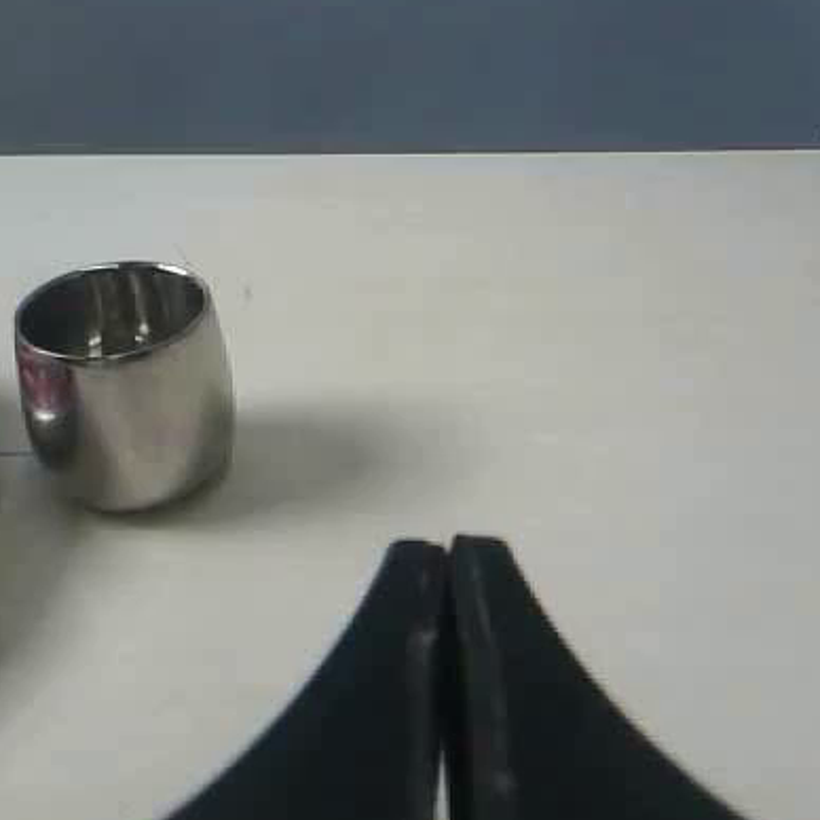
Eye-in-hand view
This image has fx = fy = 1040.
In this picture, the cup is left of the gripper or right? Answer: Left.
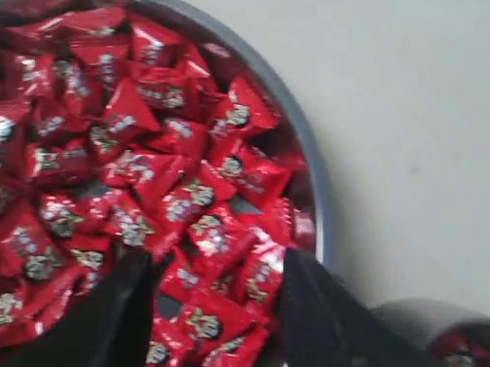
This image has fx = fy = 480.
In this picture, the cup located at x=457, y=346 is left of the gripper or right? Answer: Right.
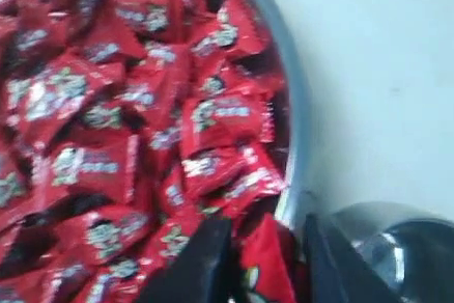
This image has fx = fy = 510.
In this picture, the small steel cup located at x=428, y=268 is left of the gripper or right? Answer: Right.
